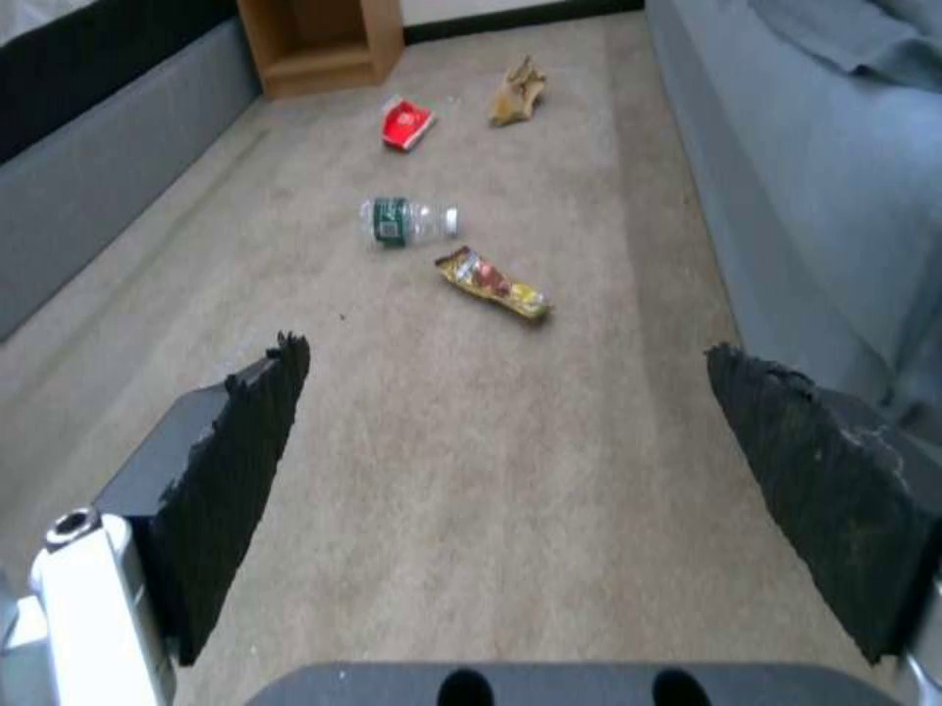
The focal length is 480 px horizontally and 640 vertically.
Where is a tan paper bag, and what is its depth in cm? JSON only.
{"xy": [517, 90], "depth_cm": 113.9}
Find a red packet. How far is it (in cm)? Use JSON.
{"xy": [406, 125], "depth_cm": 113.5}
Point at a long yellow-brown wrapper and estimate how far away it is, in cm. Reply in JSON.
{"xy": [494, 282], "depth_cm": 72.7}
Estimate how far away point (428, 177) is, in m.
1.02
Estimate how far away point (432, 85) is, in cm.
138.3
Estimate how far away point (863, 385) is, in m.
0.34
